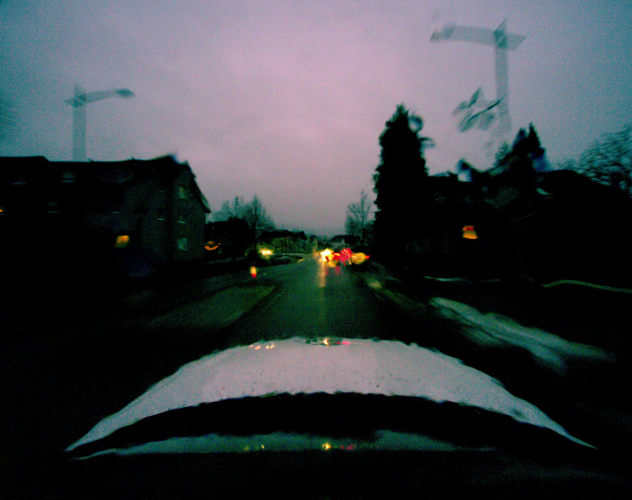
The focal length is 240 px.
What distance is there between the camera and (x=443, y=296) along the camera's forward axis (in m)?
6.91

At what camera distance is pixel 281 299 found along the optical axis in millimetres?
7300

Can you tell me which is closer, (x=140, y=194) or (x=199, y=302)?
(x=199, y=302)

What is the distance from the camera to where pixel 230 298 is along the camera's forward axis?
24.1 feet

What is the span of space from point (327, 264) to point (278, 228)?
9.86 m

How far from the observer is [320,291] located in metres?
8.47

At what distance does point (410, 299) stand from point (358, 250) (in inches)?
566

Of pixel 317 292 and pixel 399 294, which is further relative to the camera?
pixel 317 292

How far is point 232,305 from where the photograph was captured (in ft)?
21.5

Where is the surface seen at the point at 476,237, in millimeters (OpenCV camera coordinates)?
(11066, -799, 16732)

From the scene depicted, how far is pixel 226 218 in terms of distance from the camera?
25.3 m

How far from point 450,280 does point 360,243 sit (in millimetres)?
8363

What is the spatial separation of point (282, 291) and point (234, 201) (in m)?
19.5

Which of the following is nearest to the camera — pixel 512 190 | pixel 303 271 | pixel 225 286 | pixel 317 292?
pixel 317 292

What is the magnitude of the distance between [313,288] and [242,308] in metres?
3.29

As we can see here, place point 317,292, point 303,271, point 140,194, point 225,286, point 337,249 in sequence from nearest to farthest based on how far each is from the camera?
point 317,292, point 225,286, point 303,271, point 140,194, point 337,249

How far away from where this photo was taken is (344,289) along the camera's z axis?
29.8 ft

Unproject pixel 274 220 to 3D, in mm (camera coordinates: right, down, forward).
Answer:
(-6363, -3807, 32952)

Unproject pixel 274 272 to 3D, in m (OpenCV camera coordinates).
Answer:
(-2.02, 1.02, 10.30)

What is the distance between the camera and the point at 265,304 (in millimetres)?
6616

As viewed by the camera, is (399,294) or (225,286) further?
(225,286)

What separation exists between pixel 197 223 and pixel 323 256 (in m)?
16.6

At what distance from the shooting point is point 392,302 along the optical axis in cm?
679
